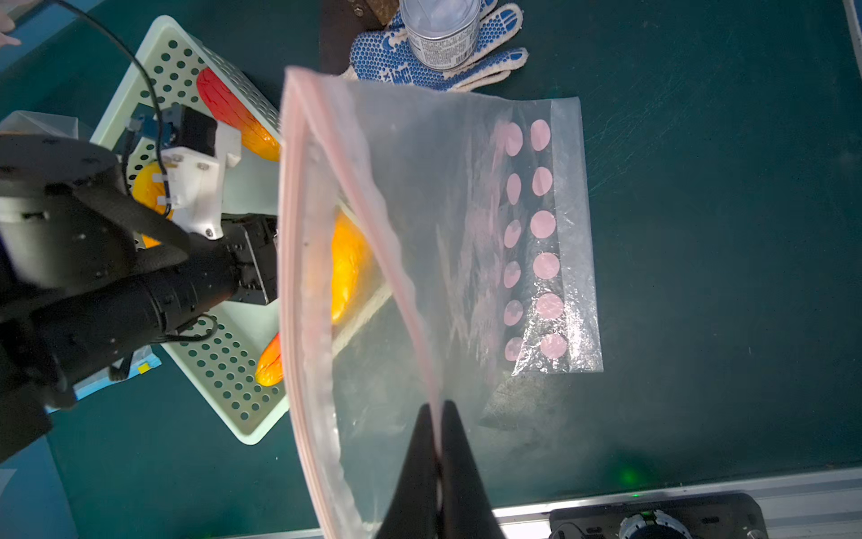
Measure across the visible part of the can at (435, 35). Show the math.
Actual span ≈ 6.4 cm
Opposite edges: (407, 35), (477, 35)
Apparent span = 477 - 407 = 70 px
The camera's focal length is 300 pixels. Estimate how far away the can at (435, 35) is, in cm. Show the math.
Distance = focal length · actual span / apparent span = 300 · 6.4 / 70 = 27.4 cm
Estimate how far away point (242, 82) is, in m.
0.320
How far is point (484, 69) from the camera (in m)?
0.300
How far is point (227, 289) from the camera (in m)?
0.241
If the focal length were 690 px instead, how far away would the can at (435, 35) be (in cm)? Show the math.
Distance = focal length · actual span / apparent span = 690 · 6.4 / 70 = 63.1 cm
